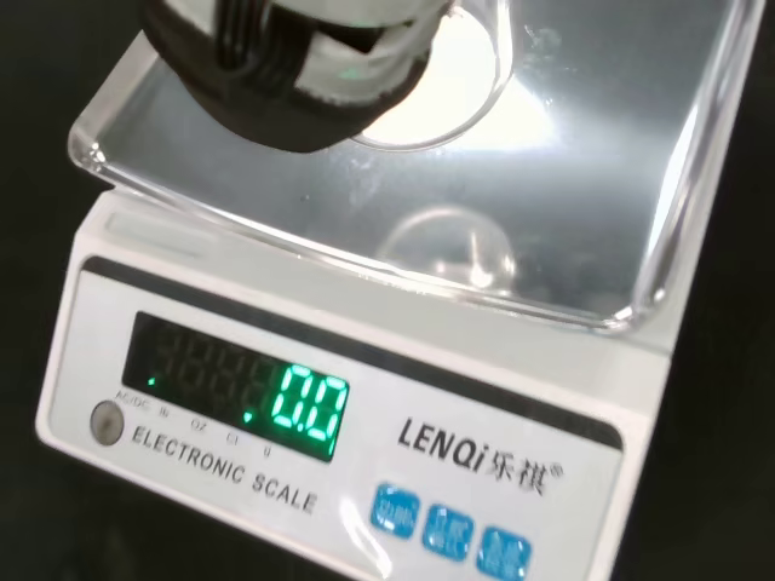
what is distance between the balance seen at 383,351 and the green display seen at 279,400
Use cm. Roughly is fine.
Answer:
4 cm.
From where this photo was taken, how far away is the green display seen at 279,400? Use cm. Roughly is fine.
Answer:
22 cm.
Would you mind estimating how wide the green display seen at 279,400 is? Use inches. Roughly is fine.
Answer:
1 in.
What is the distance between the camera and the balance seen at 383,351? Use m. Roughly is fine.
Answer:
0.21 m.
